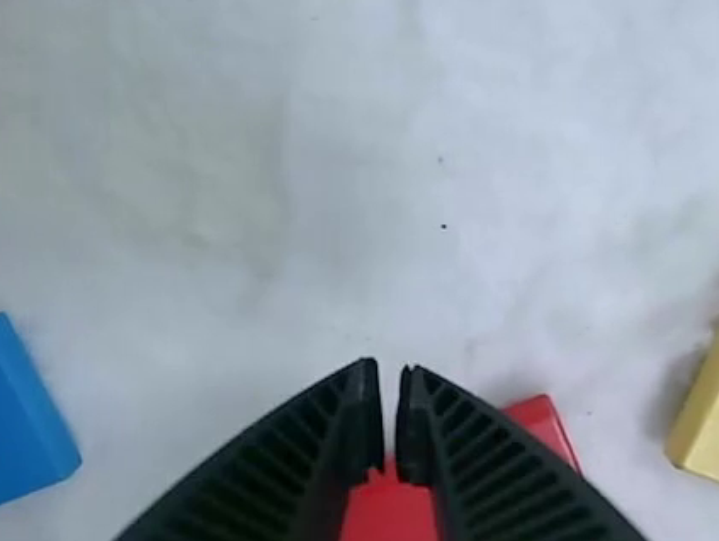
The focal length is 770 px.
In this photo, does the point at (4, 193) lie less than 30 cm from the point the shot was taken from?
yes

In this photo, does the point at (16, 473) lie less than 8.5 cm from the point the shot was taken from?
no

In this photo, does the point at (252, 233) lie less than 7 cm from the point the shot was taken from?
no

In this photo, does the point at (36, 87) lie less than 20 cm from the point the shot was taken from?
yes

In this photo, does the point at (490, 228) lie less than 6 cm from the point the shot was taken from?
no

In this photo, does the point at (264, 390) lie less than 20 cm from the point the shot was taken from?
yes

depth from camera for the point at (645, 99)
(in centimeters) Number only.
13.8

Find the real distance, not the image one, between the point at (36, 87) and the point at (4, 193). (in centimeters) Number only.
2.1

